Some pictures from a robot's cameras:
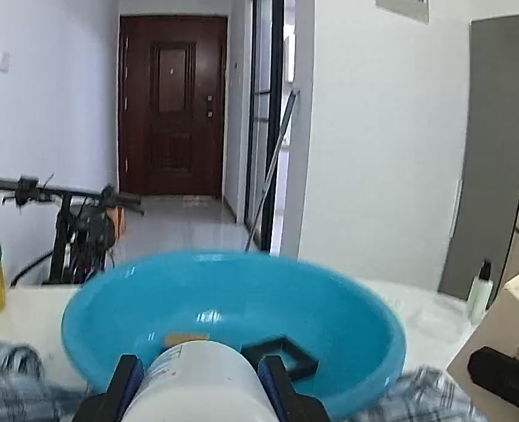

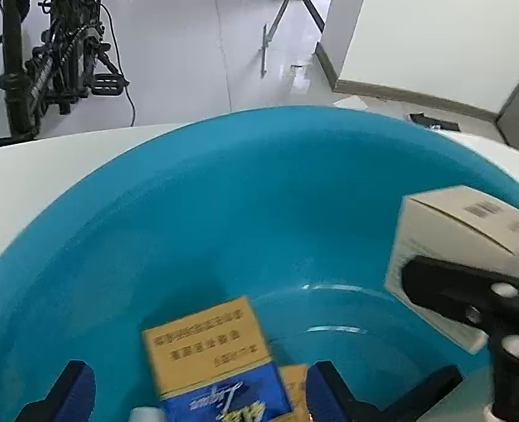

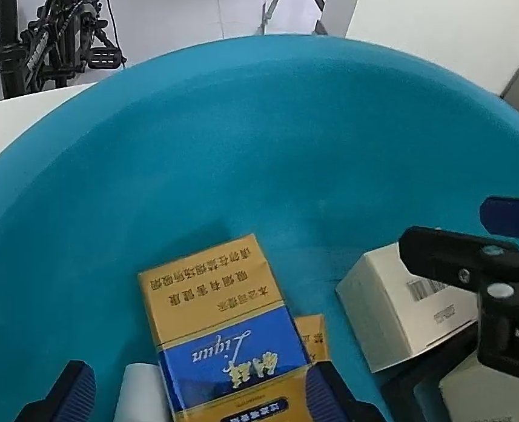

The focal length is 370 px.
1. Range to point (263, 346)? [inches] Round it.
The depth is 5 inches.
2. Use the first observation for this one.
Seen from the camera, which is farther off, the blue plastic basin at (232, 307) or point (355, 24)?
Probably point (355, 24).
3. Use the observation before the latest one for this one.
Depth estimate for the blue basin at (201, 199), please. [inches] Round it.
Roughly 6 inches.
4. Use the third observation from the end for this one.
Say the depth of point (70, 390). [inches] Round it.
The camera is 12 inches from point (70, 390).
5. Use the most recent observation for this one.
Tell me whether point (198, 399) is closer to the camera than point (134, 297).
yes
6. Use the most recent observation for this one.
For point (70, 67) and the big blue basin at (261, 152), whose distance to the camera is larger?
Point (70, 67) is deeper.
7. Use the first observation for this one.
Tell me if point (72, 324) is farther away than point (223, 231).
no
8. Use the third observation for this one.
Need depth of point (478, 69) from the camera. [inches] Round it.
Roughly 60 inches from the viewpoint.
